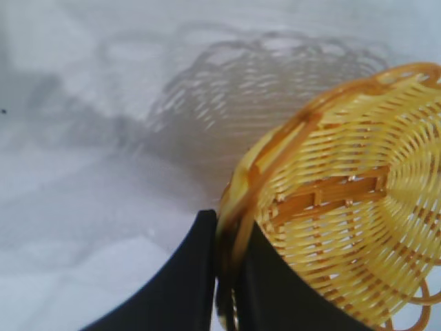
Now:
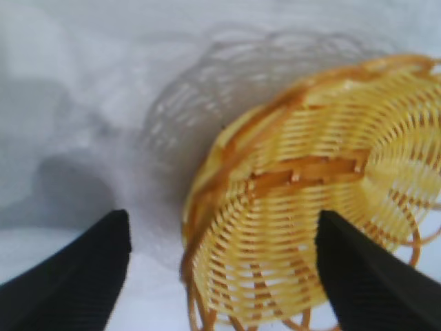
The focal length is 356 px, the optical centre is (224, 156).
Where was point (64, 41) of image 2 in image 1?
[133, 86]
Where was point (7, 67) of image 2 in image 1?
[91, 106]
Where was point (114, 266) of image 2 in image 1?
on the gripper
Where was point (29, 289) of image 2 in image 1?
on the gripper
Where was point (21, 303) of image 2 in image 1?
on the gripper
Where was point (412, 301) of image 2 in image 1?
on the gripper
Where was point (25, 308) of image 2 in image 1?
on the gripper
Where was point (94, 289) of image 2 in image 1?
on the gripper
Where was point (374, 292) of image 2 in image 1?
on the gripper
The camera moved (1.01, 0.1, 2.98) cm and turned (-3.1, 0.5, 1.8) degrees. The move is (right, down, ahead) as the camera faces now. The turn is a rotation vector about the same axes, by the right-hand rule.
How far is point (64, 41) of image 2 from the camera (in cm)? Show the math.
Same point in image 1: (133, 86)
Lens distortion: small
Without the rotation = (133, 86) rotated by (3.1, -0.5, -1.8) degrees = (126, 69)
Shift in x = 126 - 64 = 62 px
Pixels from centre = 126 - 224 = -98 px
Depth = (focal length * move right - pixels from centre * move ahead) / shift = (356 * 1.01 - (-98) * 2.98) / 62 = (359.56 - (-292.04)) / 62 = 651.6 / 62 = 10.5 cm
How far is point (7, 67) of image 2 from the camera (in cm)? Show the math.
Same point in image 1: (91, 106)
Lens distortion: small
Without the rotation = (91, 106) rotated by (3.1, -0.5, -1.8) degrees = (84, 90)
Shift in x = 84 - 7 = 77 px
Pixels from centre = 84 - 224 = -140 px
Depth = (focal length * move right - pixels from centre * move ahead) / shift = (356 * 1.01 - (-140) * 2.98) / 77 = (359.56 - (-417.2)) / 77 = 776.76 / 77 = 10.1 cm
